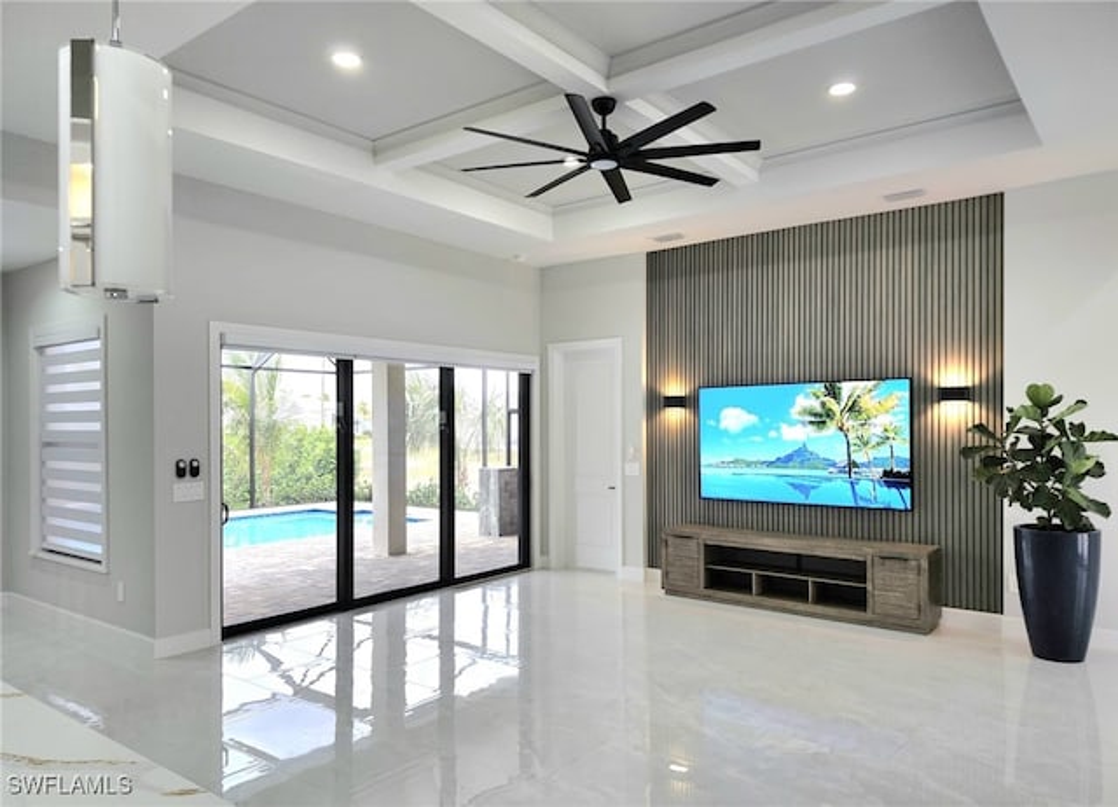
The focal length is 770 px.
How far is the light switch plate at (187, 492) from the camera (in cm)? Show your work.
Edge pixels: (172, 492), (205, 489)
True span ≈ 21.4 cm
Apparent span = √((205 - 172)² + (492 - 489)²) = 33 px
Distance from the camera = focal length × true span / apparent span = 770 × 21.4 / 33 = 499.3 cm
